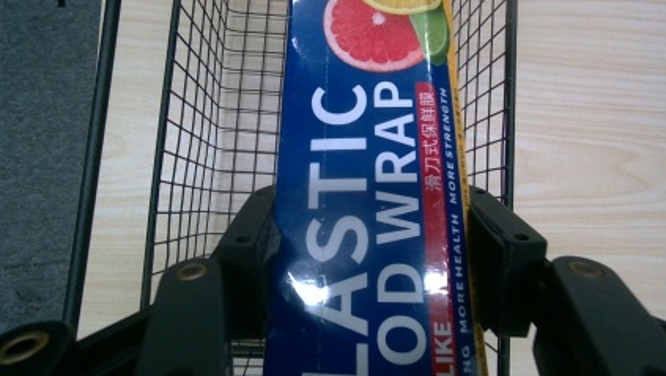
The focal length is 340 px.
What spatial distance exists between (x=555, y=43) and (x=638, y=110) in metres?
0.075

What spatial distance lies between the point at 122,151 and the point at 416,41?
0.200 meters

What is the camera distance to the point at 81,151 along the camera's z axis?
35.31 inches

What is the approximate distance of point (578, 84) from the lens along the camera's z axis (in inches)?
9.26

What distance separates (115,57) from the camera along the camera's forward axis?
0.216 metres

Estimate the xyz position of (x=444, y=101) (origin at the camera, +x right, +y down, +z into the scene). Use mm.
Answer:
(26, -20, 80)

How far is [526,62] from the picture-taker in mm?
234

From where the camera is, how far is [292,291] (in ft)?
0.241

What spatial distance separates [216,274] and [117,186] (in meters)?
0.184

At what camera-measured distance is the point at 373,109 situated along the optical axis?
8.0 centimetres

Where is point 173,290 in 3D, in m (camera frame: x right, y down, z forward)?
(-0.029, 0.019, 0.062)

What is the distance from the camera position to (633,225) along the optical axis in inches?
9.09

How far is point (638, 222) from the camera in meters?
0.231

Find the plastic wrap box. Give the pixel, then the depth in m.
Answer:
[370,211], 0.075 m

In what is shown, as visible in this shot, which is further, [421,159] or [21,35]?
[21,35]

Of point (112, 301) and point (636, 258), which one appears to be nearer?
point (112, 301)

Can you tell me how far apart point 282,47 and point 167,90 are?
10.1 centimetres

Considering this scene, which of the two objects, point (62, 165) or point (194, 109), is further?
point (62, 165)
